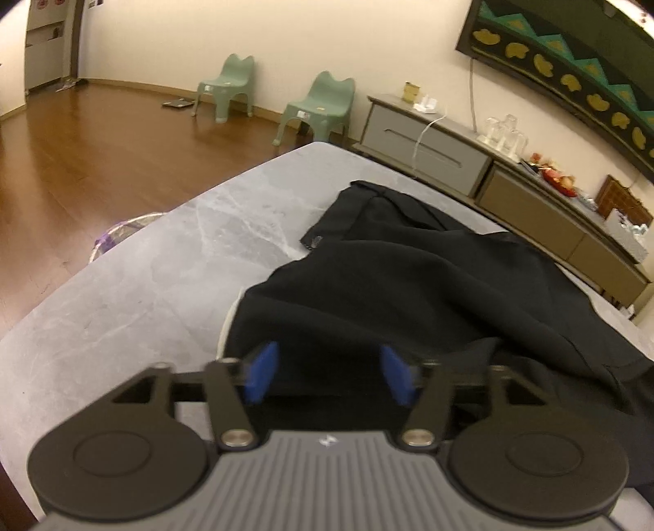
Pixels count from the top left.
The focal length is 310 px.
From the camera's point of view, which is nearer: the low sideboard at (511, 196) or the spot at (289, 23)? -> The low sideboard at (511, 196).
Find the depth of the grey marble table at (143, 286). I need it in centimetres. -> 24.1 cm.
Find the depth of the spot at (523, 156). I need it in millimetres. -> 1283 mm.
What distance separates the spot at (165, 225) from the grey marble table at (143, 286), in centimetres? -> 9.1 cm.
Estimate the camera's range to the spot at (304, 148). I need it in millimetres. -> 538 mm.
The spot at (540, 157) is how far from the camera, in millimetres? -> 1228 mm.
